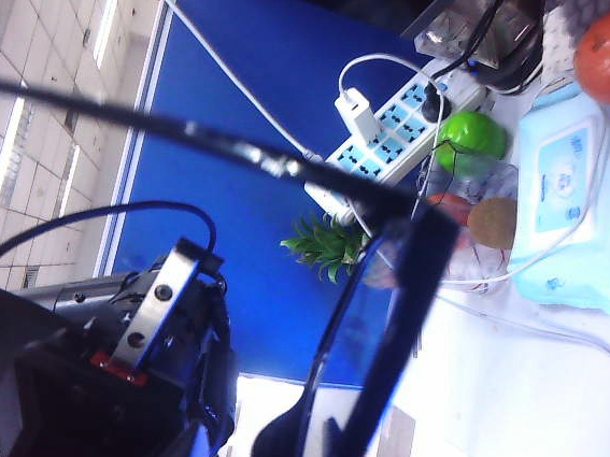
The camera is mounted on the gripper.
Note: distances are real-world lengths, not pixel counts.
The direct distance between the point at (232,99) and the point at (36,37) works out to 189.9 inches.
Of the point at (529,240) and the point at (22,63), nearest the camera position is the point at (529,240).
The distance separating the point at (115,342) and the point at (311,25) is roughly 27.0 inches.
